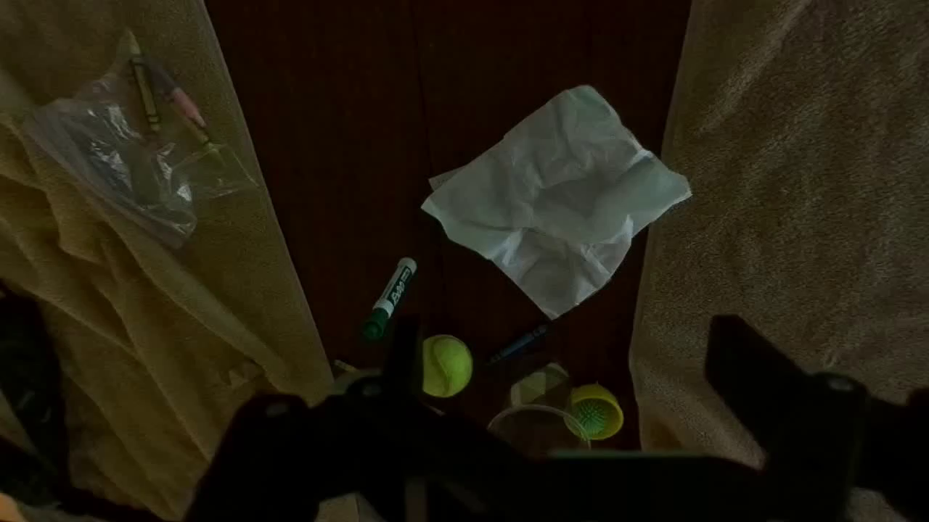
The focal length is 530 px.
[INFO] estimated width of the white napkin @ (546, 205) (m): 0.169
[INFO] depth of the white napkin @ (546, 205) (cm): 47.6
